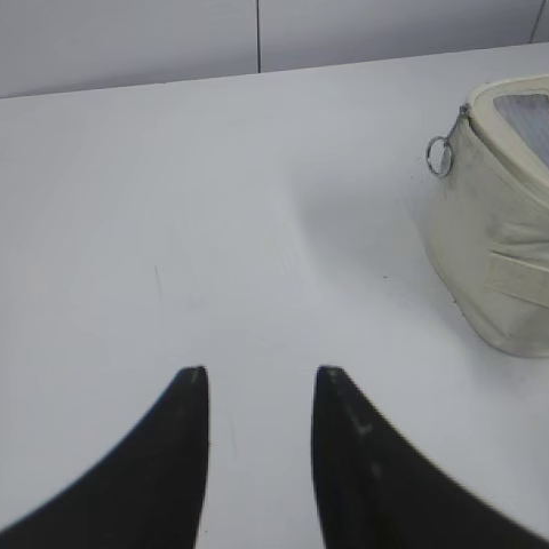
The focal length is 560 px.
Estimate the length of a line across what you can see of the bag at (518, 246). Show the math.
True size ≈ 19.4 cm
Opposite edges: (518, 78), (518, 356)
Size in pixels = 356 - 78 = 278 px
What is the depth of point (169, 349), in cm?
42.5
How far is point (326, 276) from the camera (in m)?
0.468
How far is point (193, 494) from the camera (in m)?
0.100
